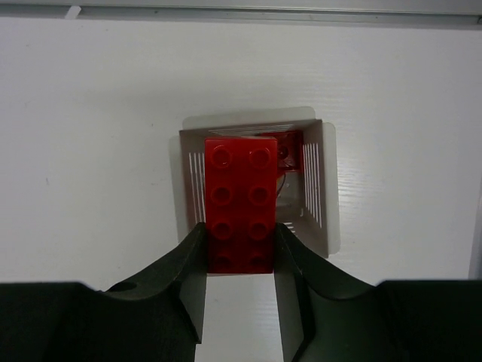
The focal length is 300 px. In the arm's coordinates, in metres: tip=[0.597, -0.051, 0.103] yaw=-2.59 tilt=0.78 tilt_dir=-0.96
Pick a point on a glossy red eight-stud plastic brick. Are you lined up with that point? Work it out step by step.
Glossy red eight-stud plastic brick: pixel (241, 188)
Spot straight below the gripper: (240, 227)
Error right in the picture ≈ 0.002 m
Error up in the picture ≈ 0.022 m
Picture right, in the arm's axes = (cos(yaw), sin(yaw)) = (cos(-2.59), sin(-2.59)) = (-0.852, -0.524)
Picture up, in the arm's axes = (-sin(yaw), cos(yaw)) = (0.524, -0.852)
Move = error right × picture right + error up × picture up = 0.002 × (-0.852, -0.524) + 0.022 × (0.524, -0.852) = (0.010, -0.020) m
Goal = tip + move = (0.597, -0.051) + (0.010, -0.020) = (0.607, -0.071) m
Distance to move = √(0.010² + (-0.020)²) = 0.022 m
Lined up (within 0.02 m)? 0.022 ≥ 0.02, so no
